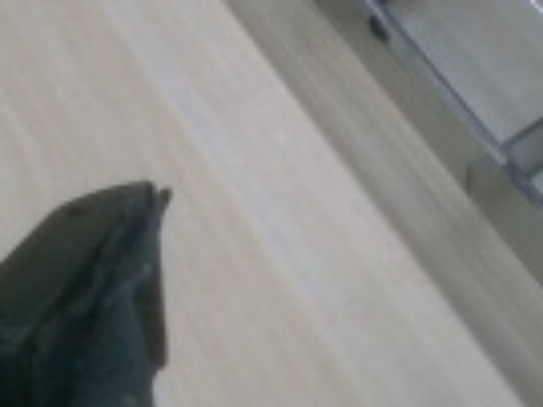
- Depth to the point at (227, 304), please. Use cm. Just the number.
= 19.4
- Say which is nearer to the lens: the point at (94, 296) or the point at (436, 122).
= point at (94, 296)
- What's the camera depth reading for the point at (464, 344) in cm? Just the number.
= 18.2
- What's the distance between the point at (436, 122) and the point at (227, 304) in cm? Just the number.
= 6.1
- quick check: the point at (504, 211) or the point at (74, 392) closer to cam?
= point at (74, 392)
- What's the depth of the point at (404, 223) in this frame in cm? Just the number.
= 19.5
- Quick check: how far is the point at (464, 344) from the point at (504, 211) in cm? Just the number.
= 3.3
